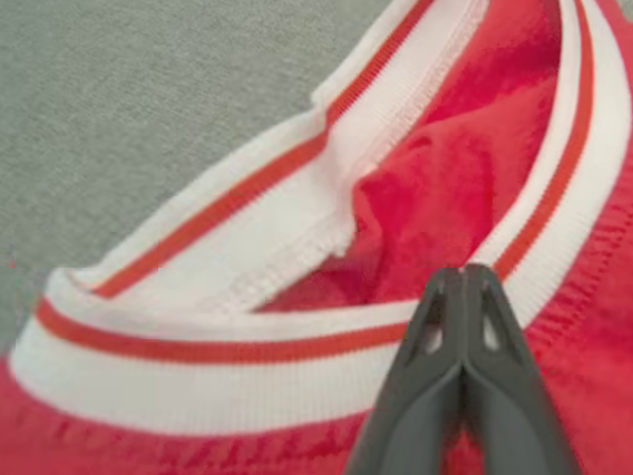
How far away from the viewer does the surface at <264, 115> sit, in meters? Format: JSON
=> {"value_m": 0.176}
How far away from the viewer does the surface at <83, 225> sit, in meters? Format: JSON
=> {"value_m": 0.167}
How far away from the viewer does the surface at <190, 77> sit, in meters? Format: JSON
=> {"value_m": 0.197}
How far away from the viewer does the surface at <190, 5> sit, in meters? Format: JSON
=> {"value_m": 0.228}
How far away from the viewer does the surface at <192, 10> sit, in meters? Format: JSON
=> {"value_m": 0.226}
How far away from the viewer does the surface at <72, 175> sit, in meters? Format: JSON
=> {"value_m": 0.181}
